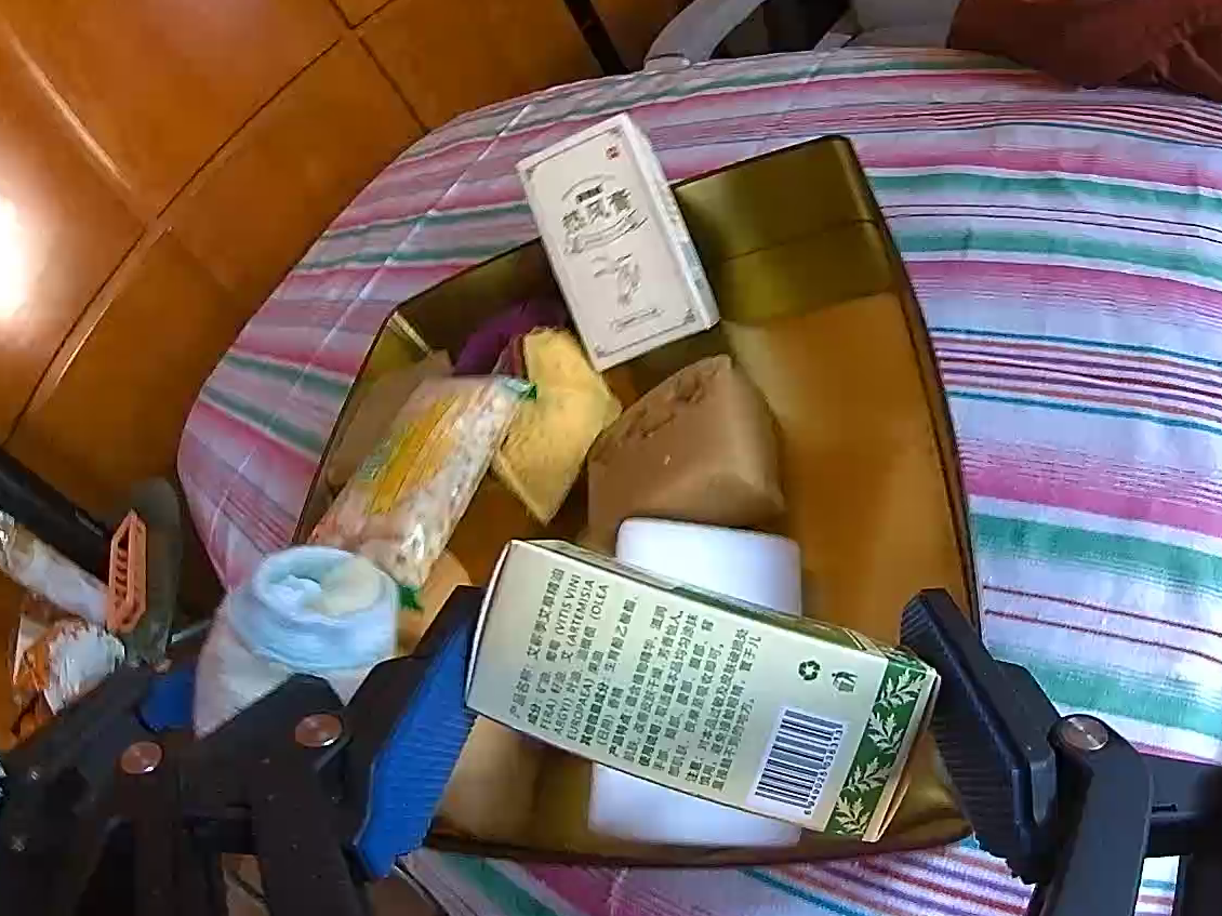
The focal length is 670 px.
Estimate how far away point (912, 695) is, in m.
0.089
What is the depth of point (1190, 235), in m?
0.225
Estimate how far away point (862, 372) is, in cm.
25.7
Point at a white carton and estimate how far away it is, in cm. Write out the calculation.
Location: (614, 237)
Edge pixels: (552, 266), (680, 214)
Apparent span = √((680 − 552)² + (266 − 214)²) = 138 px
True span ≈ 5.6 cm
Distance = focal length × true span ÷ apparent span = 670 × 5.6 ÷ 138 = 27.2 cm
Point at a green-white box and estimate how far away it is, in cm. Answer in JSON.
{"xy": [680, 687], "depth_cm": 9.2}
